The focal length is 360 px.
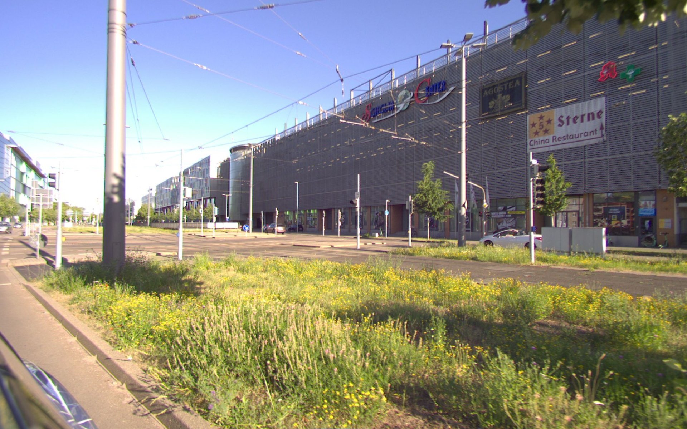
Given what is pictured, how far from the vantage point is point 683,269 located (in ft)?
38.6

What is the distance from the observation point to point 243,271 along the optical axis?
1105 cm

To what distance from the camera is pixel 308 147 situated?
255 ft

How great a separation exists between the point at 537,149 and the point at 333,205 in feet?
124

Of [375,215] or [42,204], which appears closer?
[42,204]

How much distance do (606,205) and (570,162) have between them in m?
4.86

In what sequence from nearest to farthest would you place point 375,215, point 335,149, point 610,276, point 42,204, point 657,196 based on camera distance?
point 610,276, point 657,196, point 42,204, point 375,215, point 335,149

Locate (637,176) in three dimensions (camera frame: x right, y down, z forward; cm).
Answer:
(2515, -298, 2997)

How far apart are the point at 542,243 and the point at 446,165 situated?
26876mm

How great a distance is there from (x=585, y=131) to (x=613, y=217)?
797cm

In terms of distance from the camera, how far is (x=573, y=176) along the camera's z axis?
34138 mm

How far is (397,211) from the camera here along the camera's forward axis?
5560cm

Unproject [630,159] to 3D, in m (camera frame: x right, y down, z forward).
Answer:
(25.08, -4.46, 30.62)

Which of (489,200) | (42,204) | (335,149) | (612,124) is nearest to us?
(612,124)

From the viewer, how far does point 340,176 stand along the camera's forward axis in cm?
6626

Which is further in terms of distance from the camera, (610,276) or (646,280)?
(610,276)

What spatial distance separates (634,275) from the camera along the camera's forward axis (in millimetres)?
11681

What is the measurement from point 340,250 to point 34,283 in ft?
50.5

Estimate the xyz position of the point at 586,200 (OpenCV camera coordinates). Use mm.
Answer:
(23225, -1197, 33325)

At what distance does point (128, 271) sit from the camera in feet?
26.0

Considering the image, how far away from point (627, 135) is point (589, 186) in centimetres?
491

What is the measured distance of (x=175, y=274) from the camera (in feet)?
33.7

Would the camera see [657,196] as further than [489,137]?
No
